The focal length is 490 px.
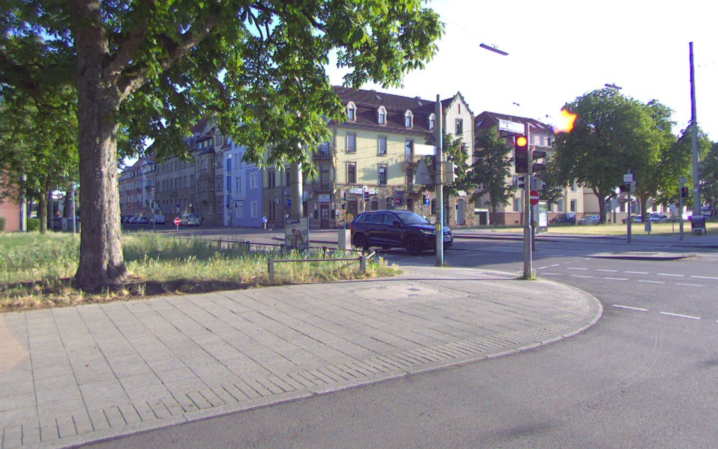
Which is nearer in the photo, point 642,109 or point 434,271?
point 434,271

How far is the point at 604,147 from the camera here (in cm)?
5959

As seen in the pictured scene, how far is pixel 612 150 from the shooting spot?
5839cm

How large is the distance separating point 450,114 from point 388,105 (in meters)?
9.66

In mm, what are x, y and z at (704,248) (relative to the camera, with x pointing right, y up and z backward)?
(12067, -788, -18235)

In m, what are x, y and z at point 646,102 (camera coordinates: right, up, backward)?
(37.76, 15.57, -67.11)

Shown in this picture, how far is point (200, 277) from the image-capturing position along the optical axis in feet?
27.0

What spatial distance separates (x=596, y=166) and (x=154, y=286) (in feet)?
195

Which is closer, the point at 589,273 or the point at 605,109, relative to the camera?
the point at 589,273

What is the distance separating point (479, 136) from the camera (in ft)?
171

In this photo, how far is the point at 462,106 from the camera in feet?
222

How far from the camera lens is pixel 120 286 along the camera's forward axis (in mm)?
7317

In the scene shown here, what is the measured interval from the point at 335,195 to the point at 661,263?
142ft

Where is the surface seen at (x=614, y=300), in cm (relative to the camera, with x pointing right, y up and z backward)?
(417, -119, -843)

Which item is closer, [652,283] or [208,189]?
[652,283]

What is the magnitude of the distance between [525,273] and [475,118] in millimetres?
70667

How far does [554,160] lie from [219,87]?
64106mm

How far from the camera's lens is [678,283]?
34.4 ft

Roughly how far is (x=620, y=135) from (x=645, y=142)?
8.66 ft

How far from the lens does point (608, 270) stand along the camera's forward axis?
41.5 feet

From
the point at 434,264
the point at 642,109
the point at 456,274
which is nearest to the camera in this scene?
the point at 456,274

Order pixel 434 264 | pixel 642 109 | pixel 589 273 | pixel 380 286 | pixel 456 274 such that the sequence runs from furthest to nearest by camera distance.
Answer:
1. pixel 642 109
2. pixel 434 264
3. pixel 589 273
4. pixel 456 274
5. pixel 380 286

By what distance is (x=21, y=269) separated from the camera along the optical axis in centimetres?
886
